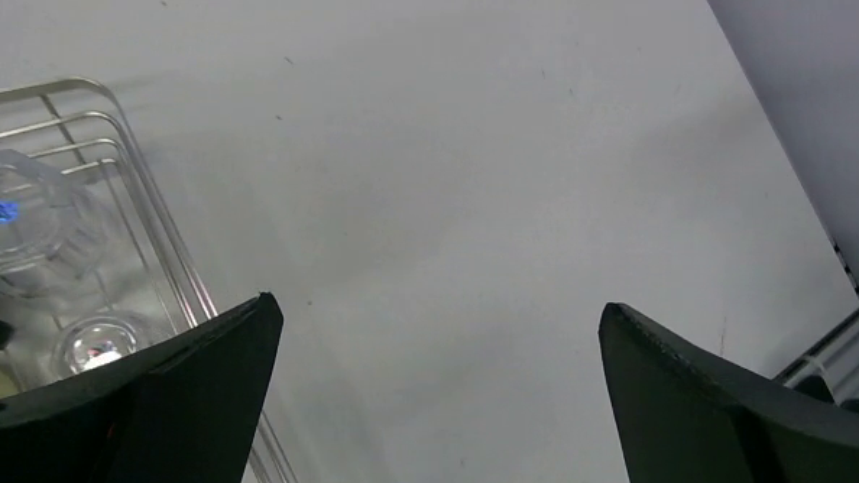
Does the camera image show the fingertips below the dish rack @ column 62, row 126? Yep
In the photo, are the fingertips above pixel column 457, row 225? Nope
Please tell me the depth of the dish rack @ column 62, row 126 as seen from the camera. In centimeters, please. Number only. 40.7
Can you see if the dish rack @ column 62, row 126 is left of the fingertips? Yep
